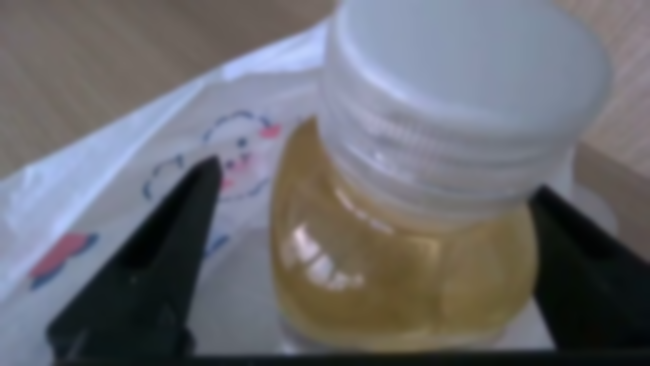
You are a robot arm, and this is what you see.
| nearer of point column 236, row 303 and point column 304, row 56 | point column 304, row 56 |
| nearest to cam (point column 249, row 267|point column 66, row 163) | point column 66, row 163 |
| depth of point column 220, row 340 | 167 mm |
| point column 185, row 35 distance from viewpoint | 315 mm |
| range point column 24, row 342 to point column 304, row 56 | 156 mm |
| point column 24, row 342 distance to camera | 125 mm |
